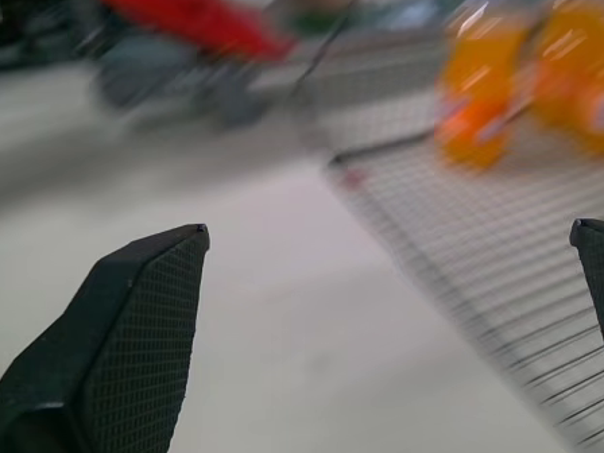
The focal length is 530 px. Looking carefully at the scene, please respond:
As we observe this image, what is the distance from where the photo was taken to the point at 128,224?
16.17 inches

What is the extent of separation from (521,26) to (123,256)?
37.8cm

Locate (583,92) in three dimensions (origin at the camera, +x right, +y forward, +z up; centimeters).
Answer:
(24.0, 43.3, 11.5)

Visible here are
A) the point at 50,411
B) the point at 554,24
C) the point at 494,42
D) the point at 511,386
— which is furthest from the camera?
the point at 554,24

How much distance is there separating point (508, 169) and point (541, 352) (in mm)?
199

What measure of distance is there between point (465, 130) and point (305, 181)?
13.6 centimetres

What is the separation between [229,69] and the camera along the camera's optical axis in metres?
0.48

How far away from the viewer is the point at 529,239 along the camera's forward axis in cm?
37.5

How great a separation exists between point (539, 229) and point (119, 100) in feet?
1.17

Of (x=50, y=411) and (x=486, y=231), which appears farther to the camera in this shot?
(x=486, y=231)

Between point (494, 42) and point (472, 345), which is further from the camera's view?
point (494, 42)

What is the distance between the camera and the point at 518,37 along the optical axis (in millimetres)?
374

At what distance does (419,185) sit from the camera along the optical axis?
0.43m

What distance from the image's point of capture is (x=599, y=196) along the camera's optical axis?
0.41 meters

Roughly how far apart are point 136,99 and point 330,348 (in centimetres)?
28.9

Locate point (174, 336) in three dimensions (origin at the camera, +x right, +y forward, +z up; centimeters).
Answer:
(-2.0, 8.5, -1.7)

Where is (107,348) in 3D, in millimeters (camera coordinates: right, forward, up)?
(-23, 64, -14)

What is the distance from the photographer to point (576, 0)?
418 mm

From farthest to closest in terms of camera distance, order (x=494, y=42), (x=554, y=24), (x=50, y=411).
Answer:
(x=554, y=24), (x=494, y=42), (x=50, y=411)

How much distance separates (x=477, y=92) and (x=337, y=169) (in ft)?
0.43

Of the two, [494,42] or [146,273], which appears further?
[494,42]

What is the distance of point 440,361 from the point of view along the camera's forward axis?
0.29 meters

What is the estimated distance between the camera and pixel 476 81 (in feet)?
1.28
